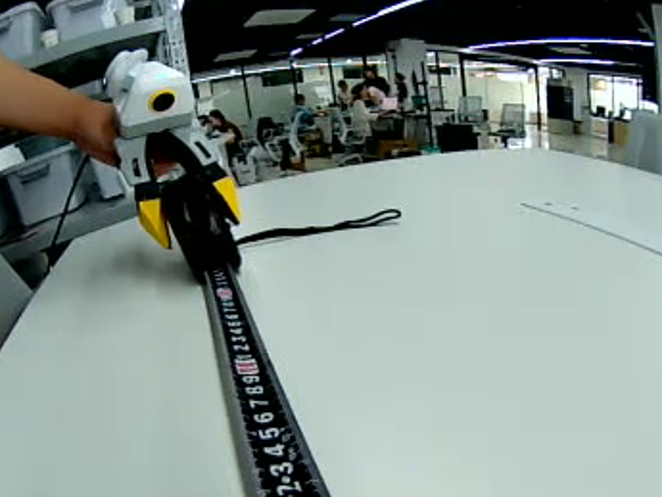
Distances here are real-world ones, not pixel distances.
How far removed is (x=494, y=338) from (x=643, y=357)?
3.61 inches

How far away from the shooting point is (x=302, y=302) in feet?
0.891

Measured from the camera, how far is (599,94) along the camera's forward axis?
5.281 meters

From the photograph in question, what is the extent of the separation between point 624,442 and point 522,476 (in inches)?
2.08

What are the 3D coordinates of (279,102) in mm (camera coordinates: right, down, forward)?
(-754, -2256, 5897)

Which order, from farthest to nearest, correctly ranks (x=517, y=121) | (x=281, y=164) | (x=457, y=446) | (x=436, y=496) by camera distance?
(x=517, y=121)
(x=281, y=164)
(x=457, y=446)
(x=436, y=496)

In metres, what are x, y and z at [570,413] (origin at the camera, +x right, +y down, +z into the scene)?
(0.107, 0.067, 0.144)

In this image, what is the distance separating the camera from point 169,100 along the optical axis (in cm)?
35.2

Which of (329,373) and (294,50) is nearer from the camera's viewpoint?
(329,373)

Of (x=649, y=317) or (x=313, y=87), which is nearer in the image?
(x=649, y=317)

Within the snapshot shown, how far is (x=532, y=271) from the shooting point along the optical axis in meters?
0.282

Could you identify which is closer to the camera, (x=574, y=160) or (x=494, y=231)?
(x=494, y=231)

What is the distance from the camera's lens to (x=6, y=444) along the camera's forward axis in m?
0.150

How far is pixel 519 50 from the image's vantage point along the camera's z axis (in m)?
5.687

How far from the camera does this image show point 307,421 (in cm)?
16.2

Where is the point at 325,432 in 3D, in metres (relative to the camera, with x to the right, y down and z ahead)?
(-0.002, 0.076, 0.155)

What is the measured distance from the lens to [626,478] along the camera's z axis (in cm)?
10.4

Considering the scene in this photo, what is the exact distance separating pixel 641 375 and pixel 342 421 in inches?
6.21

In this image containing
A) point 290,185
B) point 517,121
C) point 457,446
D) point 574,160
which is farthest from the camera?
point 517,121

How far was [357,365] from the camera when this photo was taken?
7.77 inches

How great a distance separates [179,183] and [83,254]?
0.284 m

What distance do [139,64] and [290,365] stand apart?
0.327 metres

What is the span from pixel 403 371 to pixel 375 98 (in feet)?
18.192
